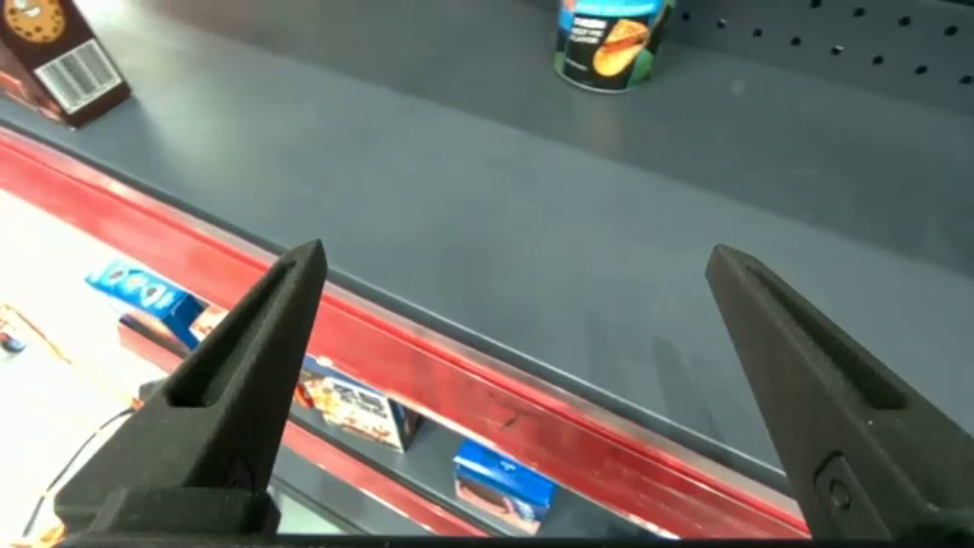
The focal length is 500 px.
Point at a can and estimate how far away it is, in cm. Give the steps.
Position in the image: (611, 29)
Edges: (556, 46), (658, 46)
Apparent size = 658 − 556 = 102 px
Physical size ≈ 6.8 cm
Depth = focal length × physical size / apparent size = 500 × 6.8 / 102 = 33.3 cm
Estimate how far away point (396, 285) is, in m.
0.250
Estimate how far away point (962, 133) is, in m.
0.331
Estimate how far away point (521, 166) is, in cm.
30.1
